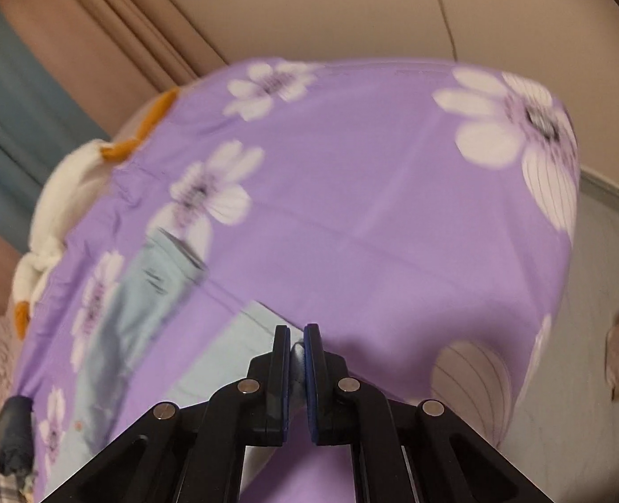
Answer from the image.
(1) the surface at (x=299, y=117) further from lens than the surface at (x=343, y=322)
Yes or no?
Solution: Yes.
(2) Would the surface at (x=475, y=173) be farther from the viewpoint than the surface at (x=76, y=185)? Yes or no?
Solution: No.
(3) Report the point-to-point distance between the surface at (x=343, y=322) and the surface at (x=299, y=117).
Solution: 30.5 cm.
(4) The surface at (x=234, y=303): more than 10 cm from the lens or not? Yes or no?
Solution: Yes.
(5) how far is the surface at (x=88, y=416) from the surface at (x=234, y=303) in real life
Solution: 24.3 cm.
